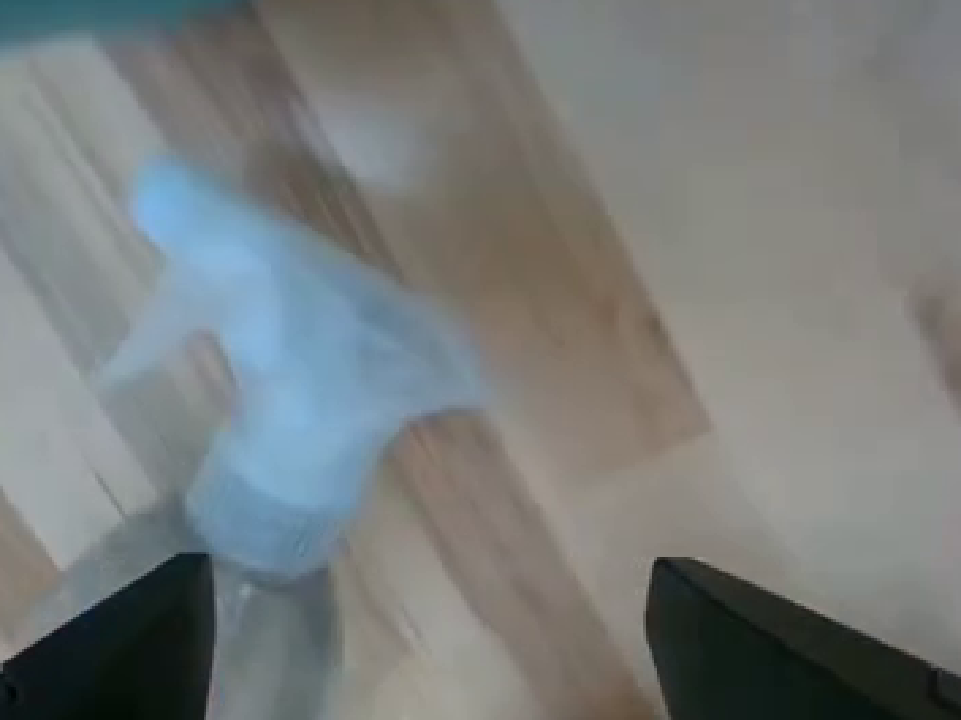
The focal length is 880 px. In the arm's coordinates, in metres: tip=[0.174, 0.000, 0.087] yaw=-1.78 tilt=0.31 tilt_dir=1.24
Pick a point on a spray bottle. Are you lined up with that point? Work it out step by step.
Spray bottle: at (351, 360)
Where the gripper would land: (544, 396)
Error right in the image ≈ -0.039 m
Error up in the image ≈ 0.010 m
Image right, in the arm's axes = (cos(yaw), sin(yaw)) = (cos(-1.78), sin(-1.78)) = (-0.208, -0.978)
Image up, in the arm's axes = (-sin(yaw), cos(yaw)) = (0.978, -0.208)
Move = error right · image right + error up · image up = -0.039 · (-0.208, -0.978) + 0.010 · (0.978, -0.208) = (0.018, 0.036) m
Target = tip + move = (0.174, 0.000) + (0.018, 0.036) = (0.192, 0.036) m
Length of the move = √(0.018² + 0.036²) = 0.040 m
Lined up (within 0.02 m)? 0.040 ≥ 0.02, so no
